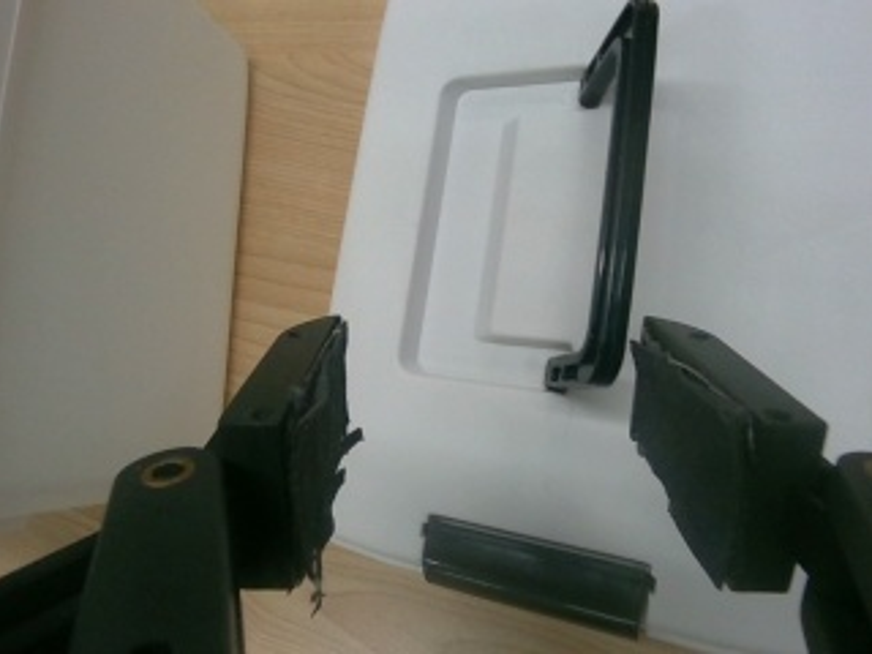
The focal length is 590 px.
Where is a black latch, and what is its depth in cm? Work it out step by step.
Location: (538, 554)
Edges: (424, 541), (648, 602)
Span in pixels = sqrt((648 - 424)**2 + (602 - 541)**2) = 232 px
Physical span ~ 6.8 cm
Distance from the camera = focal length * physical span / span in pixels = 590 * 6.8 / 232 = 17.3 cm
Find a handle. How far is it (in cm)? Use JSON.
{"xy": [617, 205], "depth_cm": 14.9}
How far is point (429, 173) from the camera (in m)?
0.22
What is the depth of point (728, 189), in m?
0.18
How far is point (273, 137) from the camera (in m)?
0.29
